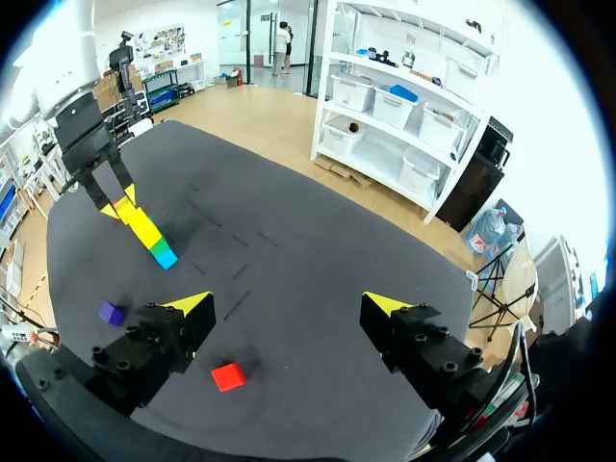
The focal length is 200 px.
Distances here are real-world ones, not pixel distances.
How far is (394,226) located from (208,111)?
2928 mm

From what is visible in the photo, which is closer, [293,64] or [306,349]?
[306,349]

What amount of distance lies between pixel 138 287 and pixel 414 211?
1666mm

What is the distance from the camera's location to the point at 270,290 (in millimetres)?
288

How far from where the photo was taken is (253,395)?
0.617 ft

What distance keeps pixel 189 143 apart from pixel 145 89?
2.564 meters

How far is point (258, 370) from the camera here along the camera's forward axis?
0.212m

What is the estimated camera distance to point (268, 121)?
2.152 meters

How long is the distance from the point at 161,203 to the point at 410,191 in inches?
59.10

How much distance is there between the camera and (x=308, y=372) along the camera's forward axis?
0.214m

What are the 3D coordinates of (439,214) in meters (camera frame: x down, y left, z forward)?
(-0.085, -1.150, 1.338)

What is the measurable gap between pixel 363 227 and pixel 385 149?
62.39 inches

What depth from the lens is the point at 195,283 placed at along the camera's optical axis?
0.281 m

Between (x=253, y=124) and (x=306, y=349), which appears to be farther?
(x=253, y=124)

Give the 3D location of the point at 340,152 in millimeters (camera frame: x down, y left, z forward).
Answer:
(-570, -350, 1512)

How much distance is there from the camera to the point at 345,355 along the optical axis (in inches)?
9.03

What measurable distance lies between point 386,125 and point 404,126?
15.6cm

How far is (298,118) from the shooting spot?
7.402 feet

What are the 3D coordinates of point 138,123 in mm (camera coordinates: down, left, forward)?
(-1063, 1654, 1455)

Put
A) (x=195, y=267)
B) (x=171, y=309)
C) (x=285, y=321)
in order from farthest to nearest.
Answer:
(x=195, y=267)
(x=285, y=321)
(x=171, y=309)

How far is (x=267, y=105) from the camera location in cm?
251.0

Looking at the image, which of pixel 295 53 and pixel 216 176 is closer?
pixel 216 176

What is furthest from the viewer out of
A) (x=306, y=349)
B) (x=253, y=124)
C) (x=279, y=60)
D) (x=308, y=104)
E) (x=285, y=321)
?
(x=279, y=60)
